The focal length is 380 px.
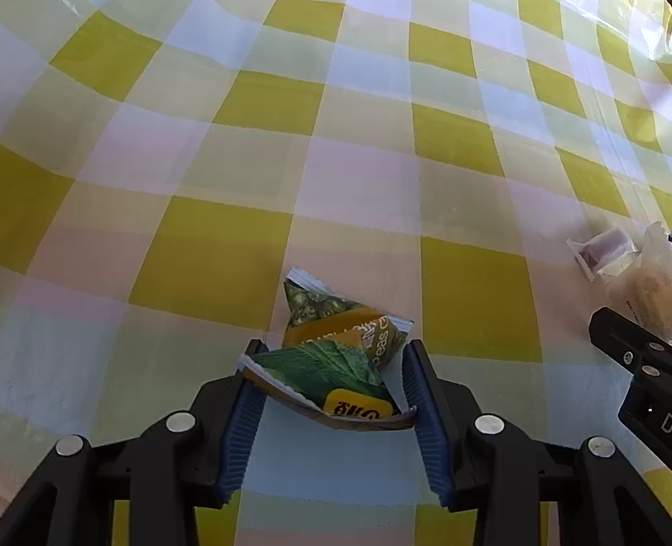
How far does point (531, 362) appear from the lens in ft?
0.468

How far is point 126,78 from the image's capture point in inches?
7.06

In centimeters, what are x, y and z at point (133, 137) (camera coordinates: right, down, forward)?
(-10.6, -7.0, 17.1)

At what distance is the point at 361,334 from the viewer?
10.7 centimetres

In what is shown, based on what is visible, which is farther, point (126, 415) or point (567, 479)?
point (126, 415)

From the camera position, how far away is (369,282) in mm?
153

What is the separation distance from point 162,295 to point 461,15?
0.331 m

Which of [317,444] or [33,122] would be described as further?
[33,122]

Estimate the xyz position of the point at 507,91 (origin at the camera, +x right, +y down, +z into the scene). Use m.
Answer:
(0.135, -0.141, 0.256)

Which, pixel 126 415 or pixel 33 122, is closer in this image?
pixel 126 415

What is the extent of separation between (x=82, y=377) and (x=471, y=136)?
240mm

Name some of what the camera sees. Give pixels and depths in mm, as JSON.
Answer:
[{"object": "table", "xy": [272, 91], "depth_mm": 209}]

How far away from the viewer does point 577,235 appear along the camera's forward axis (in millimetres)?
190

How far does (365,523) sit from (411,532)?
0.053ft

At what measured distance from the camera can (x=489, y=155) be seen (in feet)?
0.696

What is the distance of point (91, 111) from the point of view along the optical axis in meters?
0.165

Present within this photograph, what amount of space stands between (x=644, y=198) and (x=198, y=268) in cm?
32.1

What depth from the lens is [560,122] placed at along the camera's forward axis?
253 mm
